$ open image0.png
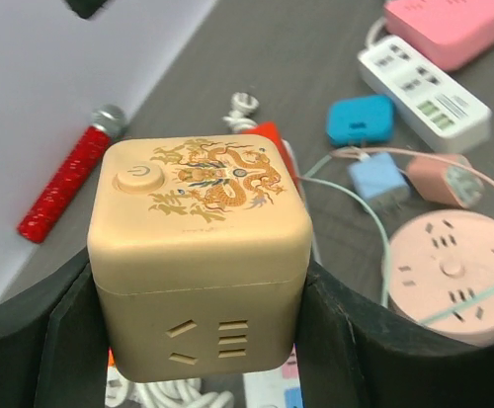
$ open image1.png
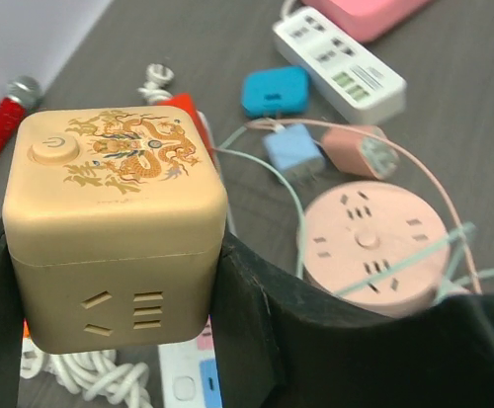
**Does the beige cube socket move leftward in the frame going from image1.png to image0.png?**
no

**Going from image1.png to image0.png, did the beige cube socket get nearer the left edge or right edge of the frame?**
right edge

